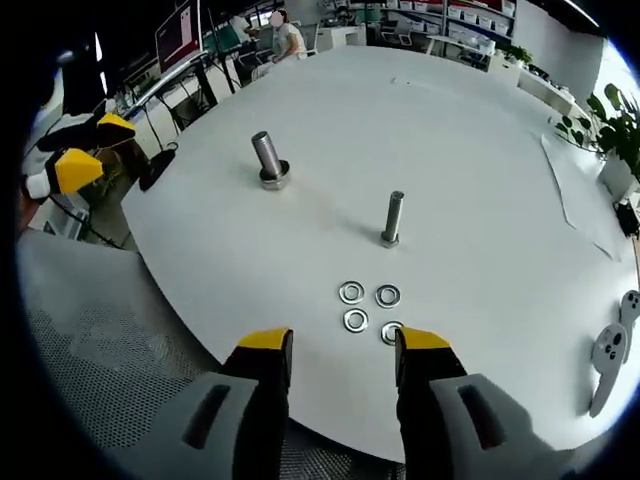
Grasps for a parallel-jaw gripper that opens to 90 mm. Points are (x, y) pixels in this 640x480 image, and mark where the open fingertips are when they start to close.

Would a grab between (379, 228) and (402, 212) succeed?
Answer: Yes

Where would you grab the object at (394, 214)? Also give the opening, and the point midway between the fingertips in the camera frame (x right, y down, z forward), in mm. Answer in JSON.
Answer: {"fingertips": [[373, 216], [411, 226]], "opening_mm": 31, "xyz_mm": [42, -13, 159]}

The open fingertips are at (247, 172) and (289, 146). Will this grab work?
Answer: Yes

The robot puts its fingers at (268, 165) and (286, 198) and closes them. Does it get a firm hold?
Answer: No

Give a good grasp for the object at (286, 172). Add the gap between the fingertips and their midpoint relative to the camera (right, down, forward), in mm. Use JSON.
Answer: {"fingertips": [[241, 174], [295, 144]], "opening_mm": 67, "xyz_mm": [-73, -84, 205]}

